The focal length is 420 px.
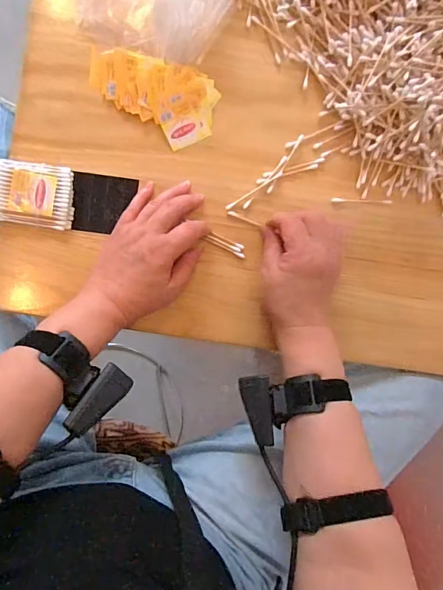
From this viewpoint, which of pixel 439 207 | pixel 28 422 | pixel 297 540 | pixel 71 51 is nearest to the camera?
pixel 28 422

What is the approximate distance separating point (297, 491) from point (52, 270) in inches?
12.74

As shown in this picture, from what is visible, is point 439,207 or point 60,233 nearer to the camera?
point 60,233

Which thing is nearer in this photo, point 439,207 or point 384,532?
point 384,532

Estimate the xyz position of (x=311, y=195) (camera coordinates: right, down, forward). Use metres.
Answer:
(0.099, -0.112, 0.484)

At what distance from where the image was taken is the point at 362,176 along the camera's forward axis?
48.8 cm

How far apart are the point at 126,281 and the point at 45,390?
0.124 m

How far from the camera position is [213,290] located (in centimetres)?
46.6

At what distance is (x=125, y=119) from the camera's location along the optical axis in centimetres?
43.9

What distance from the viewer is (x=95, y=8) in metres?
0.420

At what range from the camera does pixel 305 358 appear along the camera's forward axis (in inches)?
16.43

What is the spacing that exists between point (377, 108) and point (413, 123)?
0.040 m

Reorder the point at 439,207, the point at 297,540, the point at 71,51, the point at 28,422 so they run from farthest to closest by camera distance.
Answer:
the point at 439,207 > the point at 71,51 > the point at 297,540 > the point at 28,422

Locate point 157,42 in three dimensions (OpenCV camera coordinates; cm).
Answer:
(-6.7, -25.8, 42.9)

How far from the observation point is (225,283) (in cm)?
46.8

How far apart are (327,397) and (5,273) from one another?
344mm

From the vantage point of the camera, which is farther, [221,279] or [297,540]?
[221,279]

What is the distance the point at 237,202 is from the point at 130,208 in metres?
0.119

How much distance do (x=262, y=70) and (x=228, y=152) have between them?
9.3 centimetres

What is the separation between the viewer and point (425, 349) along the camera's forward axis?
20.96 inches

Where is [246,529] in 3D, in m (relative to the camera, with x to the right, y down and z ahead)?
(0.025, 0.252, 0.443)

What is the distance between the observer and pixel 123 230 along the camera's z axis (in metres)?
0.420

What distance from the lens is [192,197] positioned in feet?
1.413
